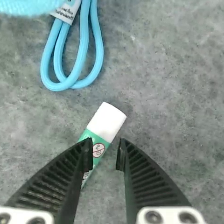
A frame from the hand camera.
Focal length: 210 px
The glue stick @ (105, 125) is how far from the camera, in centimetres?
Roughly 13.5 cm.
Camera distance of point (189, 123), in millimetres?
Estimated at 161 mm.
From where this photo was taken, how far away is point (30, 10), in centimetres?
Point (30, 10) sits about 9.1 cm away.
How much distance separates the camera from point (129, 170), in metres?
Roughly 0.104 m.
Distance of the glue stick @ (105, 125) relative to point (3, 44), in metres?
About 0.094 m.
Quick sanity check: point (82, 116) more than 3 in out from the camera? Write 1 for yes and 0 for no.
1
